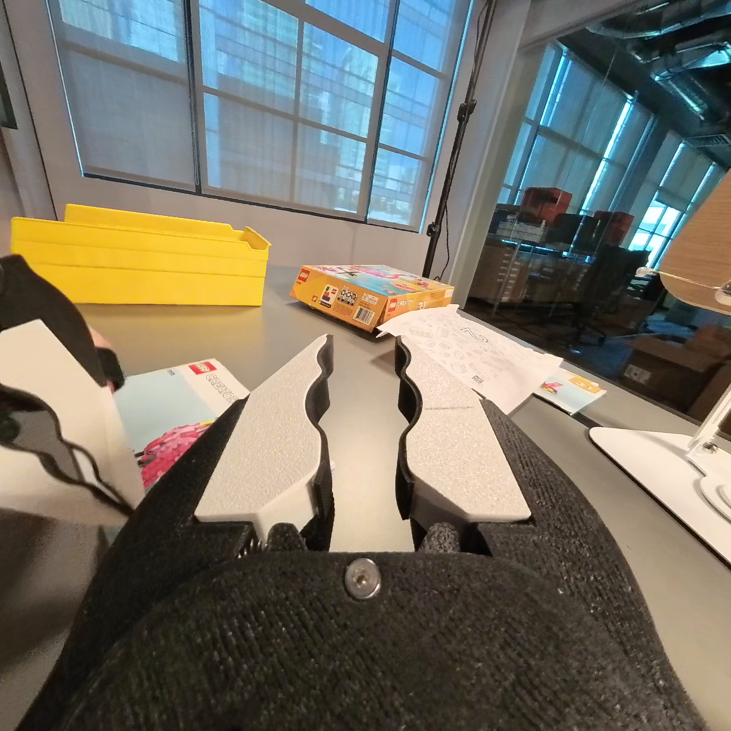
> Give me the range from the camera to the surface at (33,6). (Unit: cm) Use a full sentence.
The camera is separated from the surface at (33,6) by 173.5 centimetres.
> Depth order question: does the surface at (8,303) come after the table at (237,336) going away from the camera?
No.
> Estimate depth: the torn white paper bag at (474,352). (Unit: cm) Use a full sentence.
The depth of the torn white paper bag at (474,352) is 39.6 centimetres.
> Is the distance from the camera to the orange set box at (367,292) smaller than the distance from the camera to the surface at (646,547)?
No.
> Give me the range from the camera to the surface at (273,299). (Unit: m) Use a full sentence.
The surface at (273,299) has a depth from the camera of 0.563 metres.
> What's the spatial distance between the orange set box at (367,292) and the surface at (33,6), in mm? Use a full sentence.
The direct distance between the orange set box at (367,292) and the surface at (33,6) works out to 2969 millimetres.
